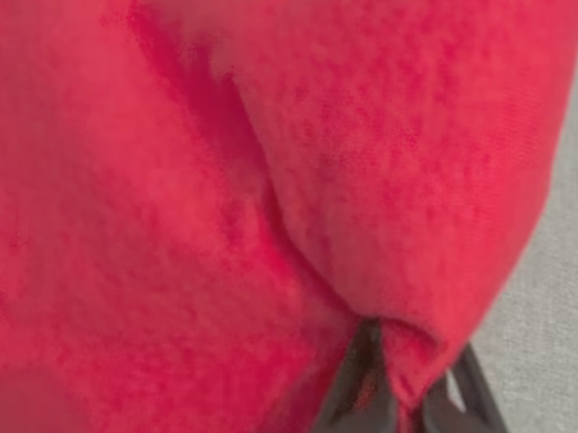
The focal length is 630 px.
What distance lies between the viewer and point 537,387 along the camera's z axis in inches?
8.87

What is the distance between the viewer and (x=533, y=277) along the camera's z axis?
243 mm

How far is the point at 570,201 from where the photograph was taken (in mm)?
267

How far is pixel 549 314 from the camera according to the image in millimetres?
240
